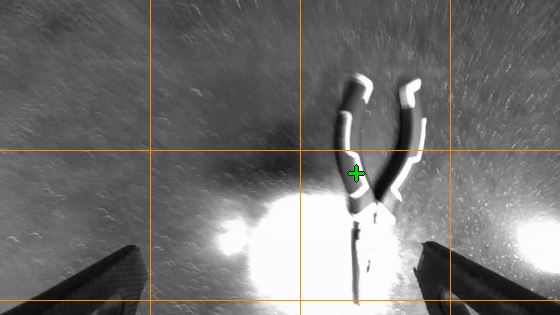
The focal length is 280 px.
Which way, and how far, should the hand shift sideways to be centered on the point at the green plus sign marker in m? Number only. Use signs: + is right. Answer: +0.051
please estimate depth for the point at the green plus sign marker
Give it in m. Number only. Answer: 0.202
